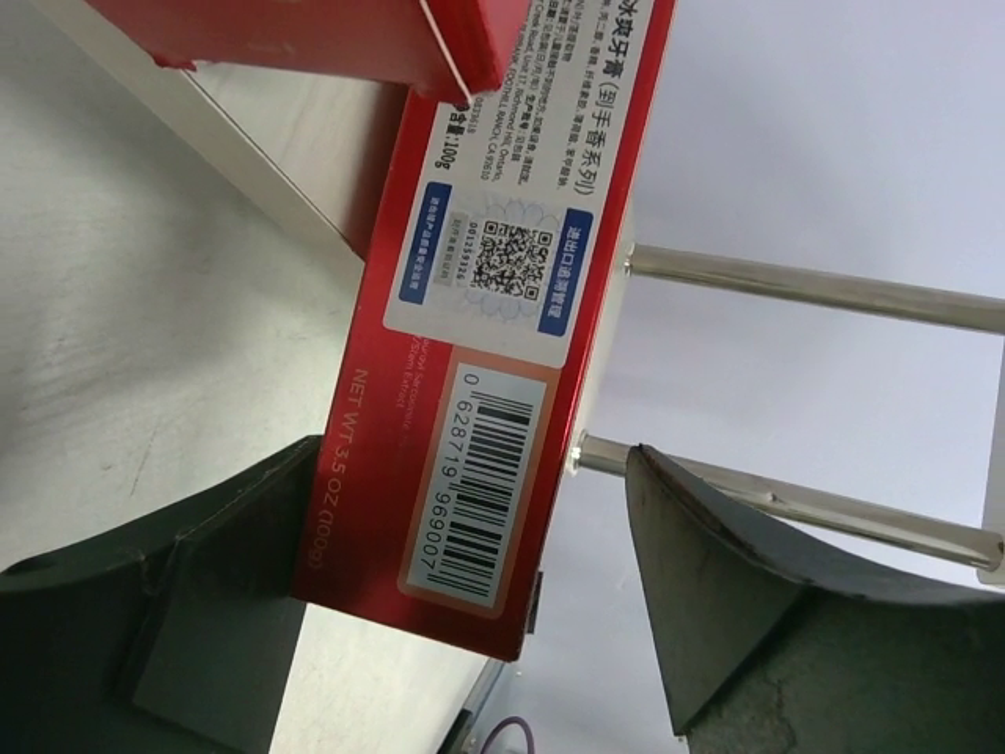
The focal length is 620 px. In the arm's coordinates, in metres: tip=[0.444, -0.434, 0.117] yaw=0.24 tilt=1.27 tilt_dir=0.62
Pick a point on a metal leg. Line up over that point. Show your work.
Metal leg: at (958, 542)
Spot straight below the gripper: (184, 391)
Offset right in the picture ~ 0.251 m
Offset up in the picture ~ -0.188 m
Picture right, in the arm's axes = (cos(yaw), sin(yaw)) = (cos(0.24), sin(0.24)) = (0.971, 0.238)
Picture up, in the arm's axes = (-sin(yaw), cos(yaw)) = (-0.238, 0.971)
Move = offset right * picture right + offset up * picture up = 0.251 * (0.971, 0.238) + (-0.188) * (-0.238, 0.971) = (0.288, -0.123) m
Goal = tip + move = (0.444, -0.434) + (0.288, -0.123) = (0.732, -0.557) m
Length of the move = sqrt(0.288**2 + (-0.123)**2) = 0.313 m
Lined up before moving (within 0.02 m)? 0.313 >= 0.02, so no
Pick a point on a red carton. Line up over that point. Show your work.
Red carton: at (490, 263)
Spot straight below the gripper: (184, 391)
Offset right in the picture ~ -0.008 m (as if seen from straight overhead; perspective puts the point's pixel right of the landing spot)
Offset up in the picture ~ 0.051 m
Picture right, in the arm's axes = (cos(yaw), sin(yaw)) = (cos(0.24), sin(0.24)) = (0.971, 0.238)
Picture up, in the arm's axes = (-sin(yaw), cos(yaw)) = (-0.238, 0.971)
Move = offset right * picture right + offset up * picture up = -0.008 * (0.971, 0.238) + 0.051 * (-0.238, 0.971) = (-0.020, 0.048) m
Goal = tip + move = (0.444, -0.434) + (-0.020, 0.048) = (0.424, -0.386) m
Length of the move = sqrt((-0.020)**2 + 0.048**2) = 0.052 m
Lined up before moving (within 0.02 m)? 0.052 >= 0.02, so no
